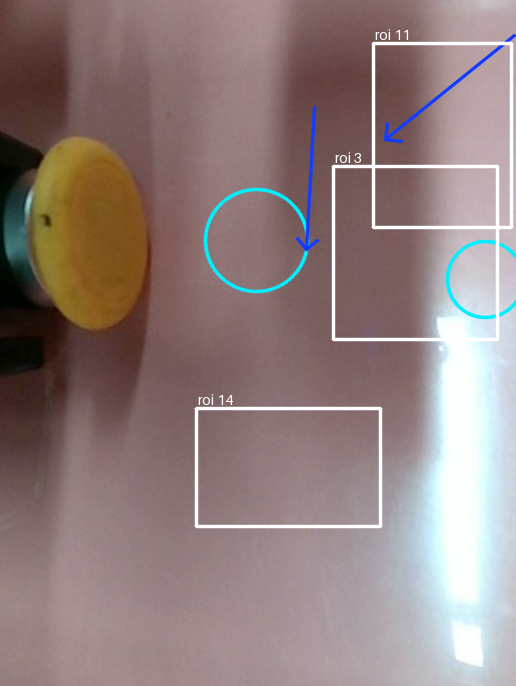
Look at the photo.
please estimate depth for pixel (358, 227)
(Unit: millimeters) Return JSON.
{"result_mm": 144}
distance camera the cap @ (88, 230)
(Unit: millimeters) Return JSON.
{"result_mm": 136}
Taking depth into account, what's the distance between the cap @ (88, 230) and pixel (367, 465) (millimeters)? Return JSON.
{"result_mm": 75}
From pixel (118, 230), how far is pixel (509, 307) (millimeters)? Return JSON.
{"result_mm": 83}
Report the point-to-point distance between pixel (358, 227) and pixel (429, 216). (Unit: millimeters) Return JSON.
{"result_mm": 15}
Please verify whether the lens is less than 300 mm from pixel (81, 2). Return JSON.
{"result": true}
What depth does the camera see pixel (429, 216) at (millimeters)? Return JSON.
{"result_mm": 141}
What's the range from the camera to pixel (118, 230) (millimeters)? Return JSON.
{"result_mm": 144}
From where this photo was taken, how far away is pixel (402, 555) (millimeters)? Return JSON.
{"result_mm": 140}
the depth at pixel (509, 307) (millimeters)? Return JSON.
{"result_mm": 137}
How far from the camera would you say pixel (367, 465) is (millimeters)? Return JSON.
{"result_mm": 142}
